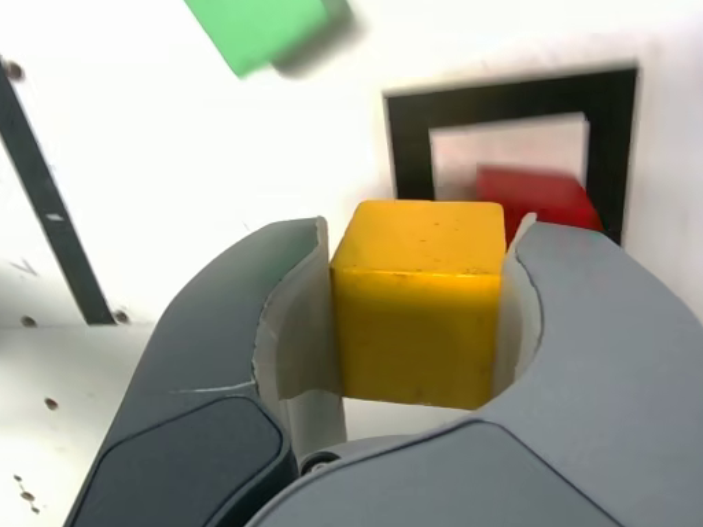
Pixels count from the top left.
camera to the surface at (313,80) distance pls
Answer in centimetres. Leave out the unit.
22.5
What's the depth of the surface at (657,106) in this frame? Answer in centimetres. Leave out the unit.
21.0
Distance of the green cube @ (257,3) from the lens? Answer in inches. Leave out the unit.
6.9
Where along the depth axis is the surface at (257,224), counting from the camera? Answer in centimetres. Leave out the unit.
26.2
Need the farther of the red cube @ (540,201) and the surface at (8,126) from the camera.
surface at (8,126)
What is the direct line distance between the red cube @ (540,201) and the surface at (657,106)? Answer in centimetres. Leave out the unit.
6.2
